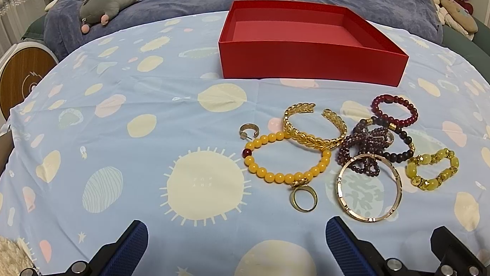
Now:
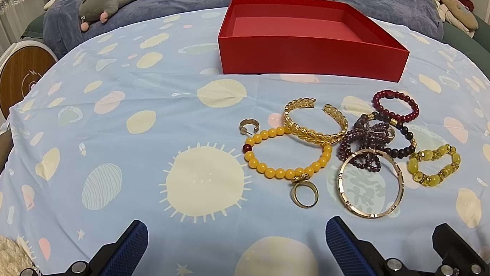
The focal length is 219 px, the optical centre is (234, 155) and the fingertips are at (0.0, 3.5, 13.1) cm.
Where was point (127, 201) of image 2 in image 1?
[128, 204]
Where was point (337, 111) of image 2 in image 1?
[336, 115]
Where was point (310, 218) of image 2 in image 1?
[309, 222]
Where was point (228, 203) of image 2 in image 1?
[228, 207]
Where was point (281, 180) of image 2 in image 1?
[280, 185]
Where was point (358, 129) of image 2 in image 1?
[357, 134]
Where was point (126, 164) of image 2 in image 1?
[127, 168]
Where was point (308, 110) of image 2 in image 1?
[308, 115]
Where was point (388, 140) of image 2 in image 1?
[386, 144]
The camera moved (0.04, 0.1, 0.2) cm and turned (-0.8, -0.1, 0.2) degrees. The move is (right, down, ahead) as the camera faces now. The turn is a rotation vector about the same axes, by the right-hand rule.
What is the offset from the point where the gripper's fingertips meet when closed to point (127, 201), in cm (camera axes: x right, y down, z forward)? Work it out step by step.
Same point in image 1: (128, 204)
Lens distortion: too large to triangulate
Depth ≈ 15.6 cm
Right of the camera ≈ -8.5 cm
Down from the camera ≈ 3.6 cm
Offset = (right, down, depth) - fingertips = (-8.5, 3.6, 15.6) - (0.0, 3.5, 13.1) = (-8.5, 0.1, 2.5) cm
Between the fingers? no
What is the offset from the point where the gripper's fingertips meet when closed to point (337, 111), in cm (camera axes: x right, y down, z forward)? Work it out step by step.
Same point in image 1: (336, 115)
Lens distortion: too large to triangulate
Depth ≈ 19.1 cm
Right of the camera ≈ 9.8 cm
Down from the camera ≈ -4.3 cm
Offset = (right, down, depth) - fingertips = (9.8, -4.3, 19.1) - (0.0, 3.5, 13.1) = (9.8, -7.8, 6.0) cm
Between the fingers? no
